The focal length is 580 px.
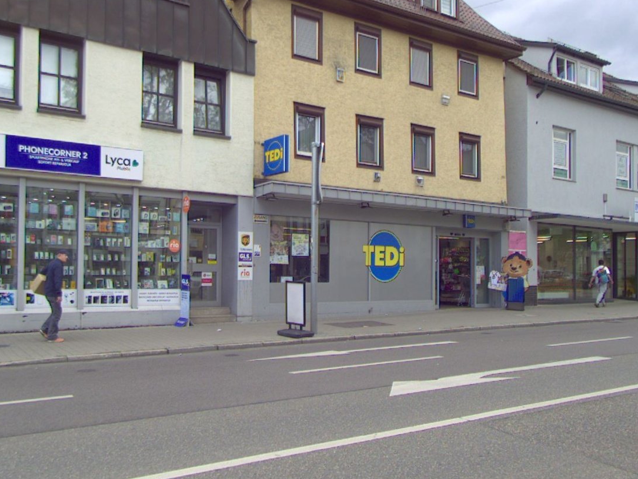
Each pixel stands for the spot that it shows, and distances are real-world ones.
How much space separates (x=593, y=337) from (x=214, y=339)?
7657 mm

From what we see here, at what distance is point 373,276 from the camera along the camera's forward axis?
1761cm

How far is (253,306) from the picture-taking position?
49.4ft

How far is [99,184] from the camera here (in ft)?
42.0

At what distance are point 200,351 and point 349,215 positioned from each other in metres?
8.00

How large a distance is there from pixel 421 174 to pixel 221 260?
7.38 meters

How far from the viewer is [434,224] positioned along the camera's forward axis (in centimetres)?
1981

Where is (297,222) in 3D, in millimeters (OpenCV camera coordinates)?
(-679, -506, 17925)

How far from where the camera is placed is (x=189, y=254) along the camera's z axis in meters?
14.9

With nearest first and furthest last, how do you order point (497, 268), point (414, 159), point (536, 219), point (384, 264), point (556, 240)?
point (384, 264) < point (414, 159) < point (497, 268) < point (536, 219) < point (556, 240)

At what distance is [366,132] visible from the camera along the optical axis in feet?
58.9

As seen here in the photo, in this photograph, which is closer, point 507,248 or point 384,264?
point 384,264

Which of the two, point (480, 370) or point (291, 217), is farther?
point (291, 217)

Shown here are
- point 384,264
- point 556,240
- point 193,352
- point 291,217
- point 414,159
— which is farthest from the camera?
point 556,240

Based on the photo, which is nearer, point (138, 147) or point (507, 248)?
point (138, 147)

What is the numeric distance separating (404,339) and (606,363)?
12.7 ft

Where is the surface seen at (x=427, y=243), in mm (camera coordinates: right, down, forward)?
(3411, 133, 19099)

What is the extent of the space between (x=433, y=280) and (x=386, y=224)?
2999 millimetres

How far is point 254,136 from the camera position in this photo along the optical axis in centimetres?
1532

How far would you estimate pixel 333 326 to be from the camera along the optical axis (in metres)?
13.4

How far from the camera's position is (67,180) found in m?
12.4

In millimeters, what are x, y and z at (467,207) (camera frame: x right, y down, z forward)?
(4698, -971, 19209)

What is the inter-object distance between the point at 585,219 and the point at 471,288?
21.0 feet
